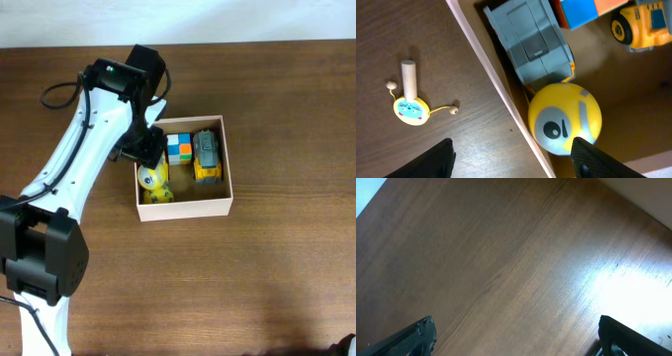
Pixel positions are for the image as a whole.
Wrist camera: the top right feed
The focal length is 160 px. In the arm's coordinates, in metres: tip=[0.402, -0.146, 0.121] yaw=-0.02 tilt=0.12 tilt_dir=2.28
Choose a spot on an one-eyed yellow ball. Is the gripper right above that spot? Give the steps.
One-eyed yellow ball: at (565, 118)
Where the gripper would land: (515, 117)
Gap right in the picture ≈ 0.036 m
Gap up in the picture ≈ 0.005 m
Picture right, in the arm's axes = (cos(yaw), sin(yaw)) = (cos(-0.02), sin(-0.02)) = (1.000, -0.020)
Picture up, in the arm's axes = (-sin(yaw), cos(yaw)) = (0.020, 1.000)
Move = gap right · picture right + gap up · picture up = 0.036 · (1.000, -0.020) + 0.005 · (0.020, 1.000) = (0.036, 0.004) m
New position = tip + move = (0.402, -0.146) + (0.036, 0.004) = (0.438, -0.142) m
Length of the move = √(0.036² + 0.004²) = 0.036 m
Lined up (within 0.02 m)? 0.036 ≥ 0.02, so no
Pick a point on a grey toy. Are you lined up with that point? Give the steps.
Grey toy: at (528, 40)
Where the gripper would land: (515, 117)
Gap right in the picture ≈ 0.008 m
Gap up in the picture ≈ 0.056 m
Picture right, in the arm's axes = (cos(yaw), sin(yaw)) = (cos(-0.02), sin(-0.02)) = (1.000, -0.020)
Picture up, in the arm's axes = (-sin(yaw), cos(yaw)) = (0.020, 1.000)
Move = gap right · picture right + gap up · picture up = 0.008 · (1.000, -0.020) + 0.056 · (0.020, 1.000) = (0.009, 0.056) m
New position = tip + move = (0.402, -0.146) + (0.009, 0.056) = (0.411, -0.090) m
Length of the move = √(0.009² + 0.056²) = 0.057 m
Lined up (within 0.02 m)? 0.057 ≥ 0.02, so no
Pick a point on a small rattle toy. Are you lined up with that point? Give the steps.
Small rattle toy: at (409, 106)
Where the gripper would land: (515, 117)
Gap right in the picture ≈ -0.160 m
Gap up in the picture ≈ -0.044 m (measured in the arm's xy plane; from this camera angle, the point appears above the landing spot)
Picture right, in the arm's axes = (cos(yaw), sin(yaw)) = (cos(-0.02), sin(-0.02)) = (1.000, -0.020)
Picture up, in the arm's axes = (-sin(yaw), cos(yaw)) = (0.020, 1.000)
Move = gap right · picture right + gap up · picture up = -0.160 · (1.000, -0.020) + (-0.044) · (0.020, 1.000) = (-0.161, -0.041) m
New position = tip + move = (0.402, -0.146) + (-0.161, -0.041) = (0.241, -0.187) m
Length of the move = √((-0.161)² + (-0.041)²) = 0.166 m
Lined up (within 0.02 m)? 0.166 ≥ 0.02, so no
